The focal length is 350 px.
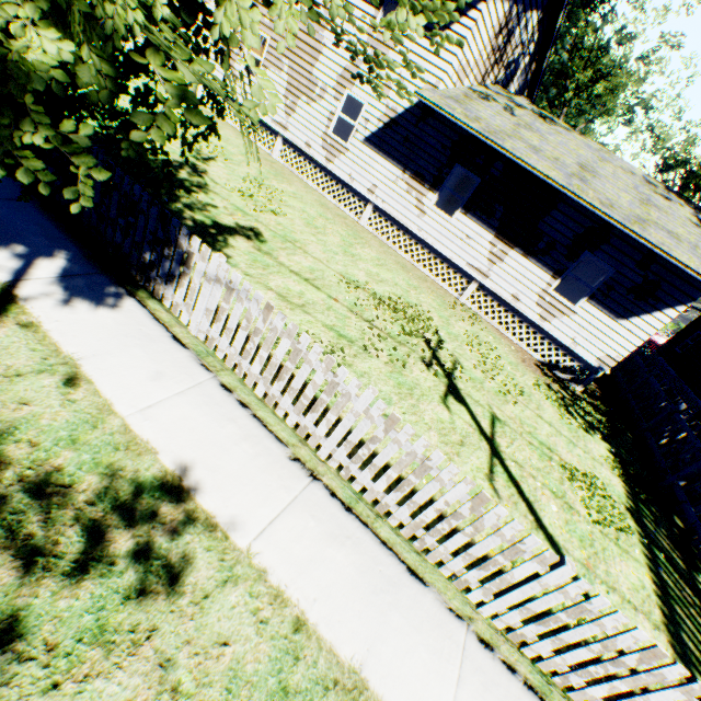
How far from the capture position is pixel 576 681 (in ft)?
11.9

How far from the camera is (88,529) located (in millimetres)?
2717

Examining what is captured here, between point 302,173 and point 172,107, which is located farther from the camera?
point 302,173

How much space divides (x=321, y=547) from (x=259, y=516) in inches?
27.8

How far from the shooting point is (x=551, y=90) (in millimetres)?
27406

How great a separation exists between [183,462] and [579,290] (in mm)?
22124

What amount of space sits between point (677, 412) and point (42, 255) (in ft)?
52.4

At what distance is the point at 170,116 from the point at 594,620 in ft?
16.7

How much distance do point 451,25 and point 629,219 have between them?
793cm

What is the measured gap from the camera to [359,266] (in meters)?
10.5

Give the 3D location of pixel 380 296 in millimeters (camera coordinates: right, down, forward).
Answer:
(814, -1466, 9477)

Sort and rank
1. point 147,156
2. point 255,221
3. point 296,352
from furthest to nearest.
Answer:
1. point 255,221
2. point 296,352
3. point 147,156

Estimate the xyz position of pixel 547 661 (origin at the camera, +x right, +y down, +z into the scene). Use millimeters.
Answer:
(2085, 3293, 3717)

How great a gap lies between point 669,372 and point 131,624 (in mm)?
28609

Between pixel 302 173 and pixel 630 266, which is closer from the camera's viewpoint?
pixel 630 266

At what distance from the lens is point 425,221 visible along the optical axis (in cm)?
1281

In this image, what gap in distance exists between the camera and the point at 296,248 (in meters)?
9.11

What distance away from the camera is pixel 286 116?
14.2 meters

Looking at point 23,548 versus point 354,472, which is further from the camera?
point 354,472

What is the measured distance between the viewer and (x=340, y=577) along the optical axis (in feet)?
11.2

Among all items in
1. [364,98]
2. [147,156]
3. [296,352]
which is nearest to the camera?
[147,156]

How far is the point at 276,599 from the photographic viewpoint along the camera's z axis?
3.00 m

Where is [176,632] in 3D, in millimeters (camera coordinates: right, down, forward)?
(-1258, 2043, 2539)
